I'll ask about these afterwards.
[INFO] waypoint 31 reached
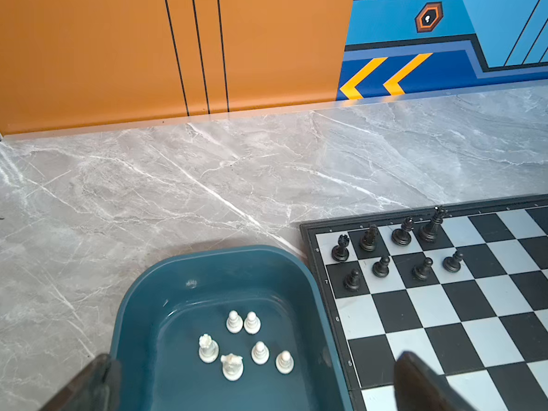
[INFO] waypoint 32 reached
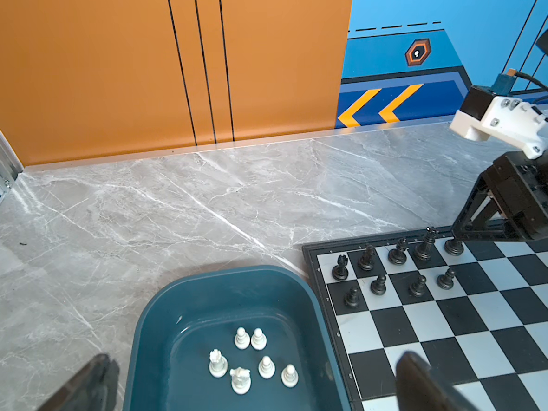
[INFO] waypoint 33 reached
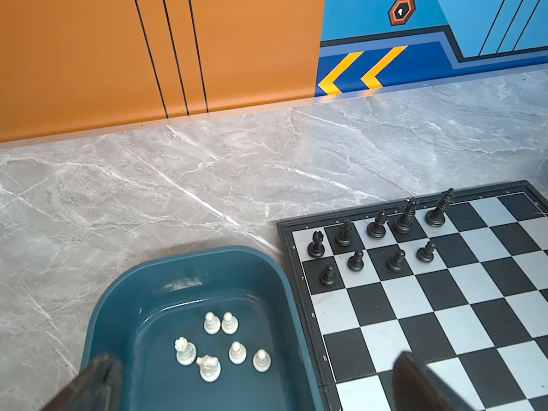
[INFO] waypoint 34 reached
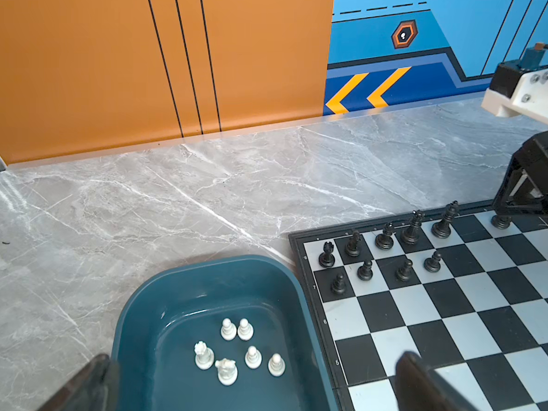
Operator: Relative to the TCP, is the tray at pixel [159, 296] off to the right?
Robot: no
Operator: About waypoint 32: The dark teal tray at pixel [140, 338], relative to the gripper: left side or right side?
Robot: left
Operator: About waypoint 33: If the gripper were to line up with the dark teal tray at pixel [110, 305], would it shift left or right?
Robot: left
